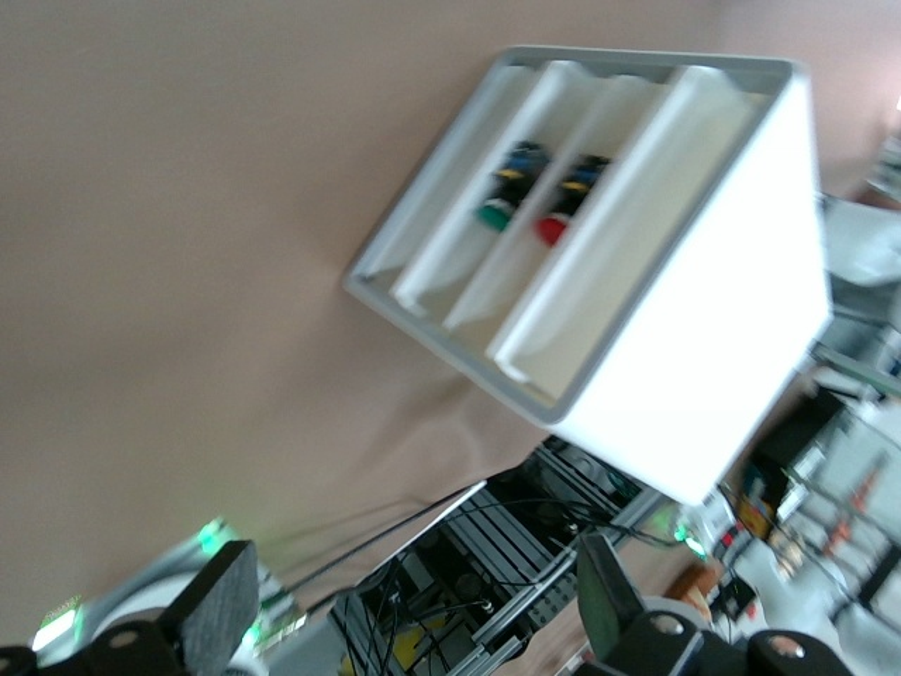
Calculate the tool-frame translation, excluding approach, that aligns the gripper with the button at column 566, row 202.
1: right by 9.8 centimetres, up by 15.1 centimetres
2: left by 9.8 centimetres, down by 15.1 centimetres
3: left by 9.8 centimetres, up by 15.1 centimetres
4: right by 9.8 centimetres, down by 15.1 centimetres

1: right by 9.8 centimetres, up by 15.1 centimetres

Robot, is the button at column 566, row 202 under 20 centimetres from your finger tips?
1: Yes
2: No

2: No

